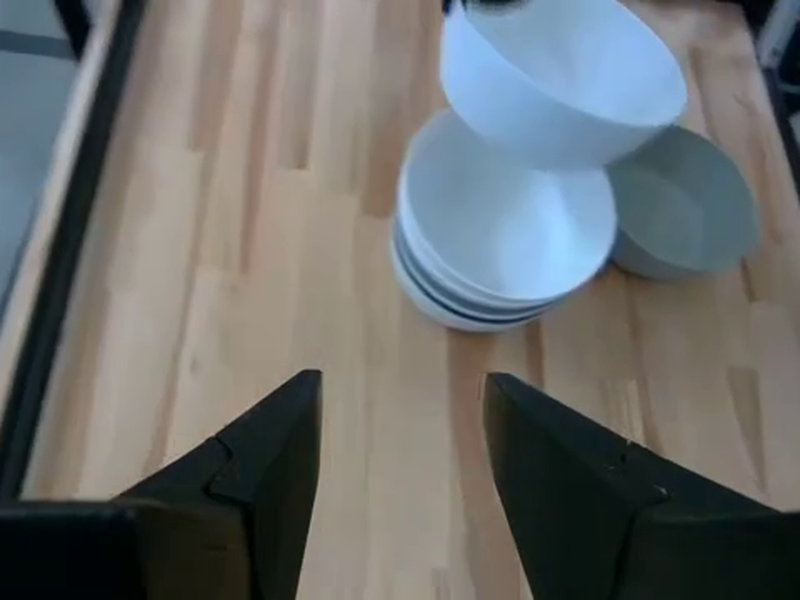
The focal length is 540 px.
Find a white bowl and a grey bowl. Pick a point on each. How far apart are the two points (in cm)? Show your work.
White bowl: at (505, 224), depth: about 39.3 cm
Grey bowl: at (687, 234), depth: about 54.6 cm
Offset across the image: about 22.7 cm
Depth offset = 54.6 - 39.3 = 15.3 cm
Total distance = sqrt(offset across the image^2 + depth offset^2) = sqrt(22.7^2 + 15.3^2) = 27.4 cm
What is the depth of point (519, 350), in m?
0.49
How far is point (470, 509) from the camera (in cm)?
43.1
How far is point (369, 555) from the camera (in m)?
0.41
